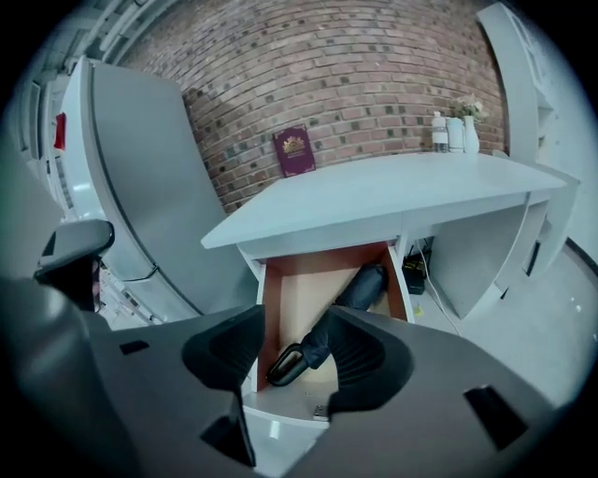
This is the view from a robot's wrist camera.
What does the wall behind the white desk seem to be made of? It seems to be made of brick, or covered to look like brick.
Along the viewing direction, how far away is the black folded umbrella at (363, 288) (cm)? 26.7 centimeters
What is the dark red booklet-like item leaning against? The wall behind the desk.
Which is closest to the camera between point (383, 193) and the open wooden drawer at (274, 309)? Point (383, 193)
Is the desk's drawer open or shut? The drawer is pulled open.
